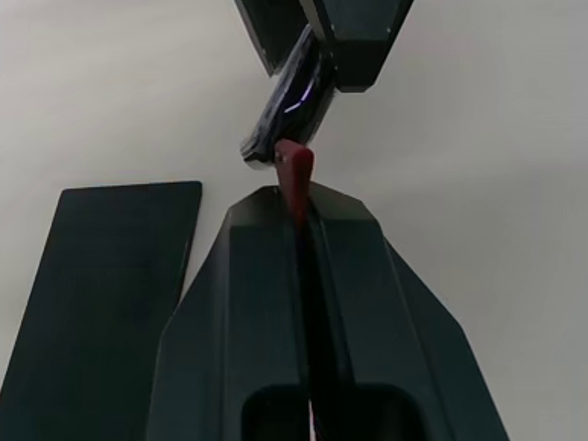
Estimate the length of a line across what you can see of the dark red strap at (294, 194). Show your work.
True span ~ 1.1 cm
Edges: (294, 143), (294, 222)
Span in the image = 222 - 143 = 79 px
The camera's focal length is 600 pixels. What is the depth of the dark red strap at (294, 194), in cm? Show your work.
Depth = focal length * true span / span in the image = 600 * 1.1 / 79 = 8.4 cm
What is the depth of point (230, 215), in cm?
8.0
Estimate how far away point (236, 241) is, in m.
0.07
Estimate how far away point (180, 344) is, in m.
0.07
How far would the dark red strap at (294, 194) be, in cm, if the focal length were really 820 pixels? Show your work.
Depth = focal length * true span / span in the image = 820 * 1.1 / 79 = 11.4 cm
